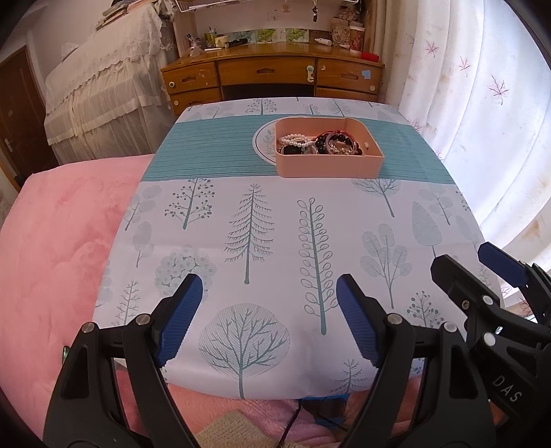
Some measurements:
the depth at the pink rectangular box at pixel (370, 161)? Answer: 0.308 m
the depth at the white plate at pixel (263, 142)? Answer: 0.414 m
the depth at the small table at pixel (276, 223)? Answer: 0.294 m
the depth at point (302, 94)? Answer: 0.961 m
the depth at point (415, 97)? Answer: 0.568 m
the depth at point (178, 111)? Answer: 1.089 m
